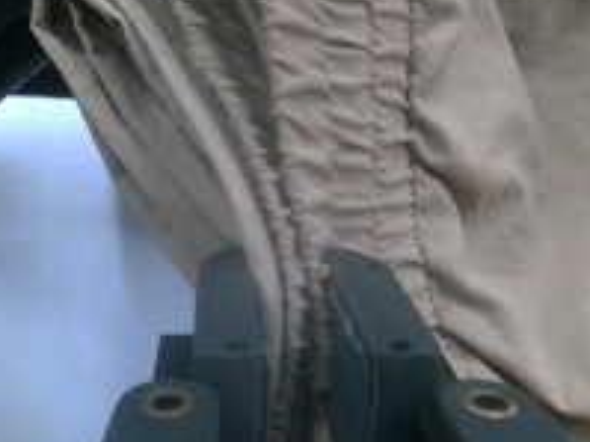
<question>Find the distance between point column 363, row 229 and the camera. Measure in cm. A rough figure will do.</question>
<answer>12 cm</answer>
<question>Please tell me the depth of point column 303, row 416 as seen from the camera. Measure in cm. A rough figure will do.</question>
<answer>10 cm</answer>
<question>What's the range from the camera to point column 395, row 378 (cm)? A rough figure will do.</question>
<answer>8 cm</answer>
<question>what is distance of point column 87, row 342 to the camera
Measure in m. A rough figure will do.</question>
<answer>0.25 m</answer>
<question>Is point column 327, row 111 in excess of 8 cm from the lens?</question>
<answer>yes</answer>
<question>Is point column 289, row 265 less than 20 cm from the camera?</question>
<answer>yes</answer>
